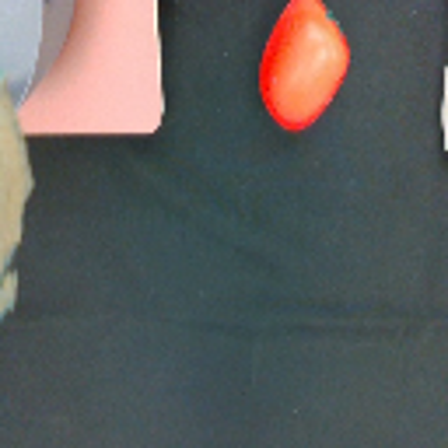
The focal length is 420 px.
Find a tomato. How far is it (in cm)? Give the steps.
Location: (302, 64)
Endpoints: (268, 47), (340, 83)
Span in pixels = sqrt((340 - 268)^2 + (83 - 47)^2) = 80 px
Actual span ≈ 5.1 cm
Distance from the camera = focal length * actual span / span in pixels = 420 * 5.1 / 80 = 26.8 cm
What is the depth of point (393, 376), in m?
0.404
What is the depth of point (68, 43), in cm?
25.9
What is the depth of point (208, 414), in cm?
40.8
